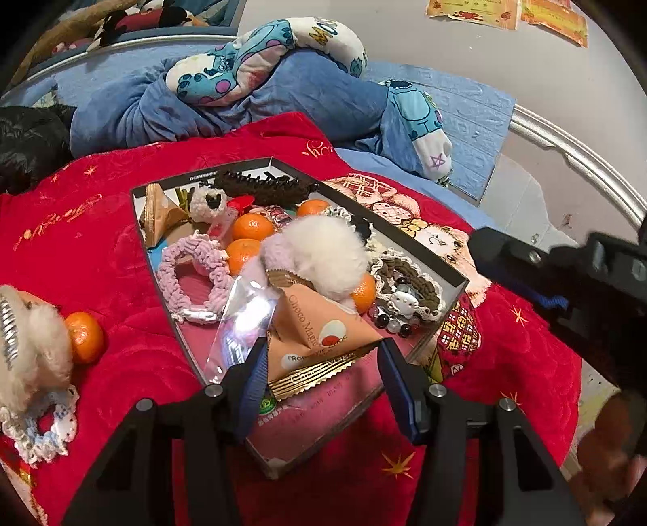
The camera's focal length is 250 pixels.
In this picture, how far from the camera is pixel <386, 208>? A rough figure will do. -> 34 cm
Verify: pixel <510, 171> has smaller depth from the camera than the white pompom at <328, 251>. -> no
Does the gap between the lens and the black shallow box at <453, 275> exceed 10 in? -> no
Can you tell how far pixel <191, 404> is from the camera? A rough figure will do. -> 6 cm
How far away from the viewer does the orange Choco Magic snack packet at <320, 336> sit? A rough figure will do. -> 9 cm
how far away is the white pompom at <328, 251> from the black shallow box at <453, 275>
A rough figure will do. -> 14 cm
